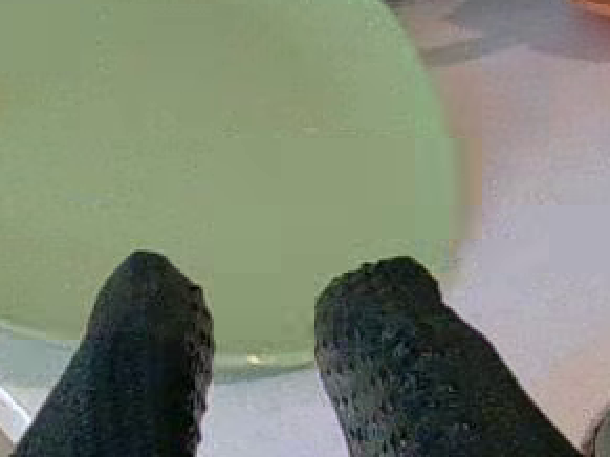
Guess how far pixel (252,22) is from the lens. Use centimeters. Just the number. 33.0
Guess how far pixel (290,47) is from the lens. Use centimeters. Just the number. 32.6
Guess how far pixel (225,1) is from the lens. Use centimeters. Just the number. 33.3
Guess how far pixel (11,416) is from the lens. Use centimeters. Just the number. 24.2
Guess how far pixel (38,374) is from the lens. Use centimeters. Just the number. 24.3
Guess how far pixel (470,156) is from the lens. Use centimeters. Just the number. 30.1
